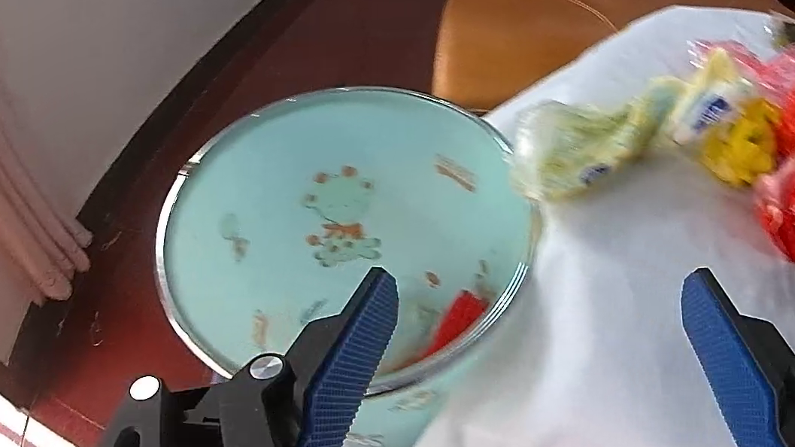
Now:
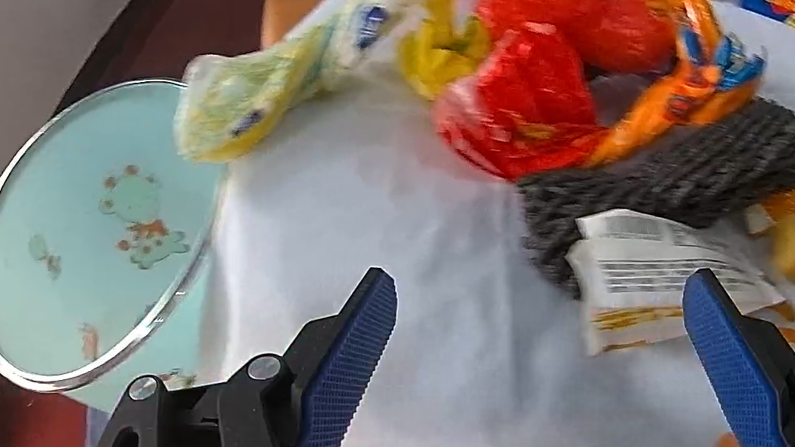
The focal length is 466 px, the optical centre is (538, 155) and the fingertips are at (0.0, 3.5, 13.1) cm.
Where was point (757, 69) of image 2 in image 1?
out of view
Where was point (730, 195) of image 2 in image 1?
out of view
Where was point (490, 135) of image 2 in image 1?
[792, 221]
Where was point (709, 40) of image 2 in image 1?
out of view
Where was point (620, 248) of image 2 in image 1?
out of view
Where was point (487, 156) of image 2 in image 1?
[782, 238]
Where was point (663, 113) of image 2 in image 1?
out of view
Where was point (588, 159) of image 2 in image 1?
out of view
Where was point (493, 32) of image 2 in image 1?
[793, 137]
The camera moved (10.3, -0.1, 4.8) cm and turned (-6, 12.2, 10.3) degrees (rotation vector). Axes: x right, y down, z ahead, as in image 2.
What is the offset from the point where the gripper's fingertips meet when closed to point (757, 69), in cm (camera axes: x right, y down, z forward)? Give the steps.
Match in image 1: out of view, so can't triangulate
Depth ≈ 18.4 cm
Right of the camera ≈ 9.5 cm
Down from the camera ≈ -3.7 cm
From the fingertips = (right, down, depth) - fingertips = (9.5, -3.7, 18.4) - (0.0, 3.5, 13.1) = (9.5, -7.2, 5.3) cm
Would closing now pinch that exact spot? no
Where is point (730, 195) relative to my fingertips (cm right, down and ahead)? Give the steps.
Match in image 1: out of view, so can't triangulate
Depth ≈ 17.0 cm
Right of the camera ≈ 7.5 cm
Down from the camera ≈ 1.5 cm
From the fingertips = (right, down, depth) - fingertips = (7.5, 1.5, 17.0) - (0.0, 3.5, 13.1) = (7.5, -2.0, 3.9) cm
Would closing now pinch that exact spot? no
